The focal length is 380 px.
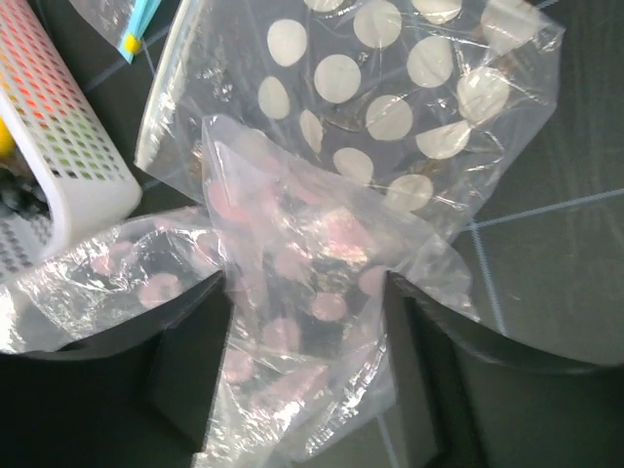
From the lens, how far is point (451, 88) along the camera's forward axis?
220 mm

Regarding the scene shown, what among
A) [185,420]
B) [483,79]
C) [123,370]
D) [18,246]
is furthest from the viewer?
[18,246]

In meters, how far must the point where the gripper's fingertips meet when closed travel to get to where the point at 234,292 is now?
0.029

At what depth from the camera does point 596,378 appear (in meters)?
0.041

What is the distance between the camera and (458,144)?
225 mm

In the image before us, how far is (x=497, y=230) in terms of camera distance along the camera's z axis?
23.5 centimetres

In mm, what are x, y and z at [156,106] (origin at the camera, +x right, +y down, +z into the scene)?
(-132, -107, 320)

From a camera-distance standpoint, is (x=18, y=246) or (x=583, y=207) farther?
(x=18, y=246)

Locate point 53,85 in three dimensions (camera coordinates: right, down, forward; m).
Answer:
(-0.215, -0.122, 0.311)

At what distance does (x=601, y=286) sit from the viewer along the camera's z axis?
0.218 m

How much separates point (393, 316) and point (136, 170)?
0.983 ft

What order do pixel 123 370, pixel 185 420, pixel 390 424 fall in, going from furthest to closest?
pixel 390 424, pixel 185 420, pixel 123 370

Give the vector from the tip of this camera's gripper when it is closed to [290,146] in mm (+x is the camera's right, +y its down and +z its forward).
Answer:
(-14, -79, 119)

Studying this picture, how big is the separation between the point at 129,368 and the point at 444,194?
0.207 meters

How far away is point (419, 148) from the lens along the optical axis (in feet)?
0.762

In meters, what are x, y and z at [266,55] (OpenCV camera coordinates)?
(-0.032, -0.122, 0.260)

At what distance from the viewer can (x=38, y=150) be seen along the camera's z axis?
248 mm

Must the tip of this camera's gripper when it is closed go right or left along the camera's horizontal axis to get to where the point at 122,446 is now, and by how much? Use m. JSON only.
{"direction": "left", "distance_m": 0.033}

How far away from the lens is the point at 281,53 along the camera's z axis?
25.3 cm

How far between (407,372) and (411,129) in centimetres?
16.1

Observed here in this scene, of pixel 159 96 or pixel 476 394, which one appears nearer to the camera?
pixel 476 394

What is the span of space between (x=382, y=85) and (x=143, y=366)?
21.2 cm

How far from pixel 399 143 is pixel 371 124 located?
2.1cm

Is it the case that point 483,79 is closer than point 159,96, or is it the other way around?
point 483,79

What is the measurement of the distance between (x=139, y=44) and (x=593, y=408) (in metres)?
0.373

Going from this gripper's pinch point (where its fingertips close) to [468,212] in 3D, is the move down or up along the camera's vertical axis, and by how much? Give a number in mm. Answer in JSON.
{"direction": "up", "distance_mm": 31}

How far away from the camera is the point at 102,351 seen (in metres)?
0.064
